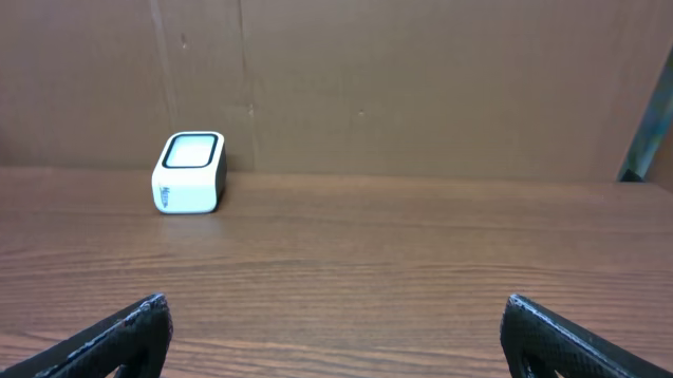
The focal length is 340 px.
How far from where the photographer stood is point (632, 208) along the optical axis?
0.543 meters

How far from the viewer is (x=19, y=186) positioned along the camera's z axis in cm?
58.6

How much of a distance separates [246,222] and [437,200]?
0.302m

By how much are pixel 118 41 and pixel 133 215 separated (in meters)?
0.301

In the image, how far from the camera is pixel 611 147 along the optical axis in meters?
0.615

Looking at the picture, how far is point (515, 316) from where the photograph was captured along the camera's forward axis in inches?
3.49

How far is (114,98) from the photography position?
60.7 centimetres

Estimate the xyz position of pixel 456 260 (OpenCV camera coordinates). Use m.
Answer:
(0.146, 0.086, 0.416)

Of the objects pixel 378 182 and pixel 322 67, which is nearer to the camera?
pixel 322 67

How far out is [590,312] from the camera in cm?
34.3

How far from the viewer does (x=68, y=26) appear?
0.557m

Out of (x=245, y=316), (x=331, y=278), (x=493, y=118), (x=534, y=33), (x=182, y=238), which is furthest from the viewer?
(x=493, y=118)

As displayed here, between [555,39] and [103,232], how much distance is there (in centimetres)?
73.0

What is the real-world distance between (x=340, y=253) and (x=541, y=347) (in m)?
0.351

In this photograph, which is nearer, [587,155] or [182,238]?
[182,238]

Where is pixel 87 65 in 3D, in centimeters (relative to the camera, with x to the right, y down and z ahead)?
(-43.2, -21.3, 58.3)

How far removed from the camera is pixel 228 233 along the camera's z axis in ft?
1.513

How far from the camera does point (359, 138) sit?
624 millimetres

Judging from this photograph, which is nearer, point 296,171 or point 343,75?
point 343,75

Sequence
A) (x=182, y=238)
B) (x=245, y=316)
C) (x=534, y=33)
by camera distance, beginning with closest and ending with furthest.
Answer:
(x=245, y=316), (x=182, y=238), (x=534, y=33)

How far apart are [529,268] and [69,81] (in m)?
0.781

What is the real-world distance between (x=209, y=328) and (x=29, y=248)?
11.50 inches

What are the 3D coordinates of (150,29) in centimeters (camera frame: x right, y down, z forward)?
(-30.5, -26.3, 55.4)
